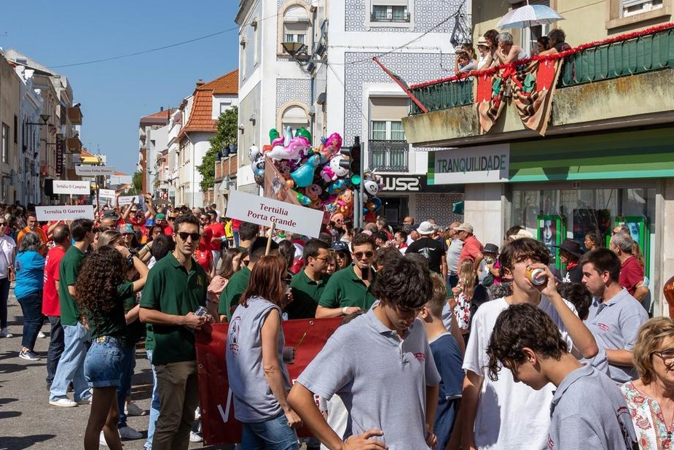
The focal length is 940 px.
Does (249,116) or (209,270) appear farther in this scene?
(249,116)

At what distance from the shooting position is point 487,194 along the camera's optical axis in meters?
18.9

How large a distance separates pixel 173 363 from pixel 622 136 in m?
9.58

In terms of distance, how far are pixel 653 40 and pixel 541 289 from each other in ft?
30.5

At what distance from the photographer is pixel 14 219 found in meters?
22.2

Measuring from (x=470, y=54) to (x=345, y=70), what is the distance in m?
12.5

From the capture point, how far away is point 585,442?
10.9ft

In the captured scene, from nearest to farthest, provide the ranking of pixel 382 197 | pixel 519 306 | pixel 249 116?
pixel 519 306 < pixel 382 197 < pixel 249 116

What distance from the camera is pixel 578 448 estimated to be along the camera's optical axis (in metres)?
3.33

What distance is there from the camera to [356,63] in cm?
3039

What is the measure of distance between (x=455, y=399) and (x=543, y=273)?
0.93 meters

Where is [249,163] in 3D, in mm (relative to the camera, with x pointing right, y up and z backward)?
(-4079, 2857, -43738)

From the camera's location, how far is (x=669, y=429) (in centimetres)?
397

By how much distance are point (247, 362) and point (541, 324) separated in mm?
2488

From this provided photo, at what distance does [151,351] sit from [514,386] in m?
3.98

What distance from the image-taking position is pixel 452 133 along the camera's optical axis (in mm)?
18518

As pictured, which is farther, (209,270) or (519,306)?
(209,270)

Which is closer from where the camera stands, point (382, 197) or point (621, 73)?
point (621, 73)

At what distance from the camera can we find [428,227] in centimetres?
1510

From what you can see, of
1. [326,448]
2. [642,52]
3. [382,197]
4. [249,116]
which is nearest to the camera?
[326,448]

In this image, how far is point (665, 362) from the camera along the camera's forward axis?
12.9 feet

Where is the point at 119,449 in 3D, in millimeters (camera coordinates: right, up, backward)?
(-1682, -1738, -7293)

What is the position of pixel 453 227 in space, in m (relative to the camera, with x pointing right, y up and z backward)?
(1.97, -0.05, -15.80)
